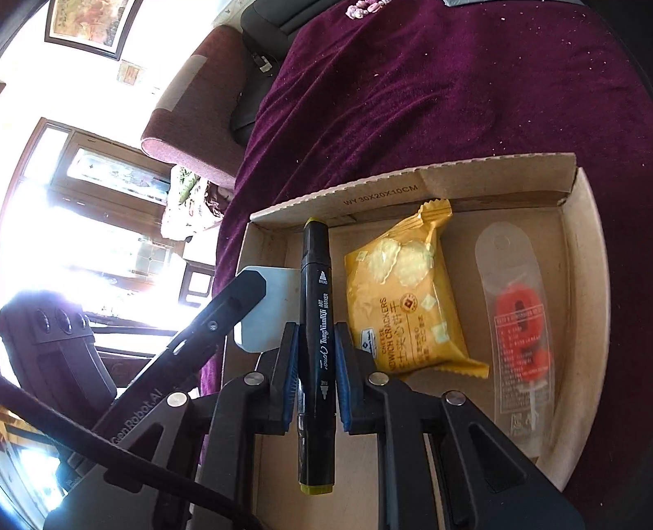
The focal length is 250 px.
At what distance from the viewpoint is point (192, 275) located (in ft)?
4.107

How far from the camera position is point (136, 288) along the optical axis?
84.89 inches

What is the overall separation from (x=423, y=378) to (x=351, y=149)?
0.522 ft

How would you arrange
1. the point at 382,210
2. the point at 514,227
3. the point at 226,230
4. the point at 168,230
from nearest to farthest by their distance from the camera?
the point at 514,227 → the point at 382,210 → the point at 226,230 → the point at 168,230

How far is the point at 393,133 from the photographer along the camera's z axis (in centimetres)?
15.1

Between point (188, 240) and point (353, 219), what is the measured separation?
2637mm

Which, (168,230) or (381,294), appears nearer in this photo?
(381,294)

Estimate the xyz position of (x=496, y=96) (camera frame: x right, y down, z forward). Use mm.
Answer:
(108, -105, 104)

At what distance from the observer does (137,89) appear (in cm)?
127.1

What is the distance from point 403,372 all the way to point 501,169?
0.090 m

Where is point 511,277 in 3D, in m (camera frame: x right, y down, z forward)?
(0.075, 0.005, 0.083)

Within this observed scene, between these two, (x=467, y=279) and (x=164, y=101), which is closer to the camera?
(x=467, y=279)

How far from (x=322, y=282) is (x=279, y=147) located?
0.155m

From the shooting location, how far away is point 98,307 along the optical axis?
176.2 centimetres

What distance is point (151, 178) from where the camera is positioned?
229.0 centimetres

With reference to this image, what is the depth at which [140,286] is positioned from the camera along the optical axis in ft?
7.219

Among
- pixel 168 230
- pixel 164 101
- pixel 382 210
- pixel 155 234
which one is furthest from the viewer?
pixel 155 234

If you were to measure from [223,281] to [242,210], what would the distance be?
7.4cm

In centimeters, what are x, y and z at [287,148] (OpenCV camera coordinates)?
(-3.5, -10.6, 21.2)

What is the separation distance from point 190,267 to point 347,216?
130.2cm

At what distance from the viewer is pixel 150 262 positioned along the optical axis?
2.326 m

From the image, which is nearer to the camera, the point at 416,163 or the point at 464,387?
the point at 464,387

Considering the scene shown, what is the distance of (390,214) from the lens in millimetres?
131
